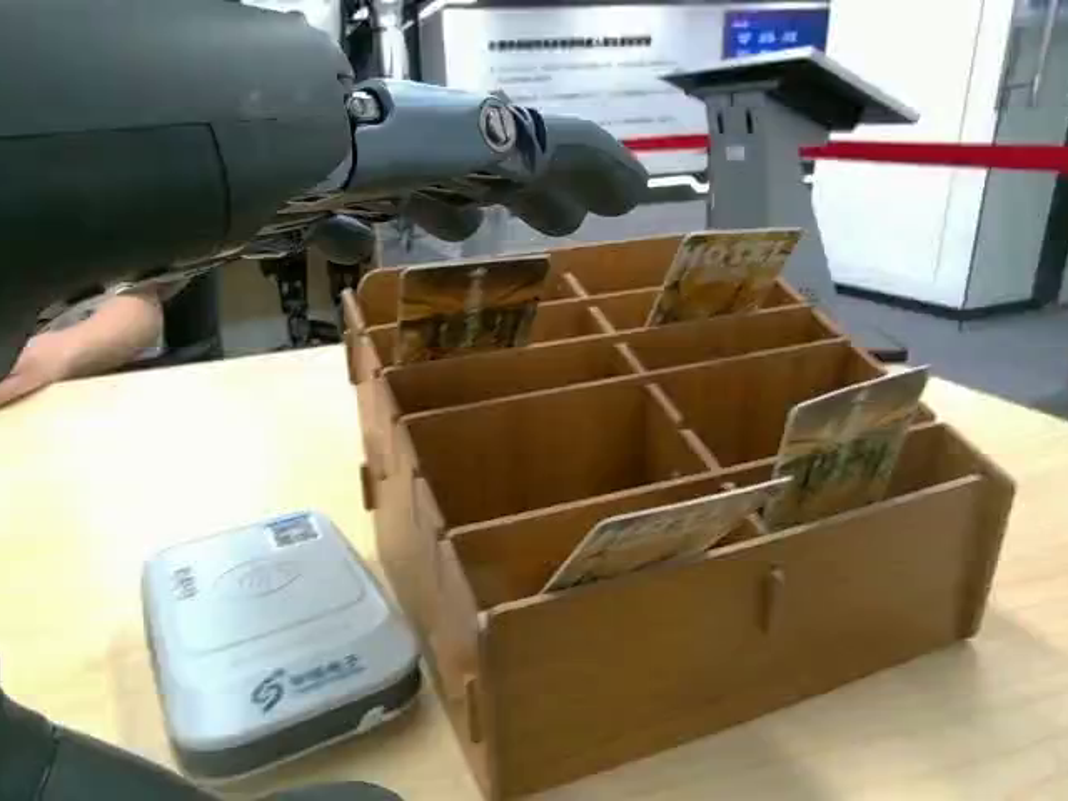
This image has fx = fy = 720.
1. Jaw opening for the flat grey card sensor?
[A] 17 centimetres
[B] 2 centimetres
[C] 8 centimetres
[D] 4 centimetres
[C] 8 centimetres
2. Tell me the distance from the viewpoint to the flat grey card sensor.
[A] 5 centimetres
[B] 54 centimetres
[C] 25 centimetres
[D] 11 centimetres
[C] 25 centimetres
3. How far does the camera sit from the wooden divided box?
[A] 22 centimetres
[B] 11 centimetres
[A] 22 centimetres
